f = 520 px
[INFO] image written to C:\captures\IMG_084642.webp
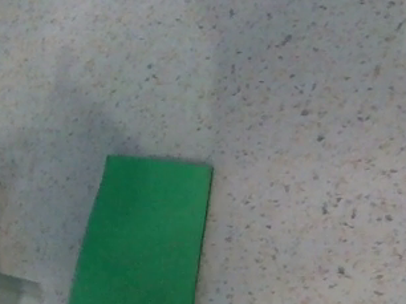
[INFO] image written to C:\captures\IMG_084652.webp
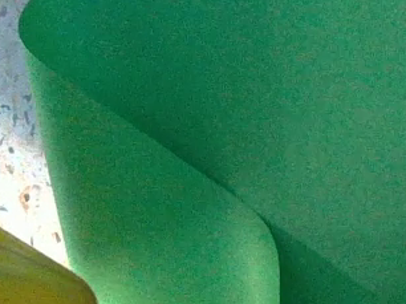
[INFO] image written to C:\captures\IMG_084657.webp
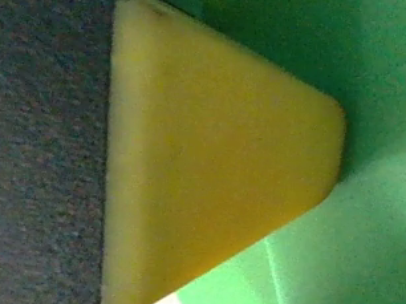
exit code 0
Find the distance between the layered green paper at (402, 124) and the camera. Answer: Depth: 7.1cm.
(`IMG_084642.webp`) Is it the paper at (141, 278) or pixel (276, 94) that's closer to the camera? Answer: Pixel (276, 94) is closer.
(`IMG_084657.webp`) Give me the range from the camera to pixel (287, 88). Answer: Estimated at 6.5cm.
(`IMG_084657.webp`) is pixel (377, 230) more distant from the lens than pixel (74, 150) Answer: yes
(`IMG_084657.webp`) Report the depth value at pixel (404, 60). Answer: Around 6.9cm.
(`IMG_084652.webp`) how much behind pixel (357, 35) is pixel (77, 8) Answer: It's 3.2cm deeper.
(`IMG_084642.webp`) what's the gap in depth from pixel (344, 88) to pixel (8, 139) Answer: Roughly 21.0cm.
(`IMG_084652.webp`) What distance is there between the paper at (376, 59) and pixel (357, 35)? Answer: ~0.5cm
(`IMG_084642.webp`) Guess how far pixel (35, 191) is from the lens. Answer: 43.0cm.
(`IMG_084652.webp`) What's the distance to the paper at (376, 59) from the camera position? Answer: It's 7.8cm away.
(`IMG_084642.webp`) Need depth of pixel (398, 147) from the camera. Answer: Approximately 23.4cm.
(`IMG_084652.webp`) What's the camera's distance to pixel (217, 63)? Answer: Around 9.4cm.
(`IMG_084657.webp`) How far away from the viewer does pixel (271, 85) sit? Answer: 6.3cm from the camera.
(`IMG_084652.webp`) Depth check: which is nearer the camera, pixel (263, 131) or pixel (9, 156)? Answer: It's pixel (263, 131).
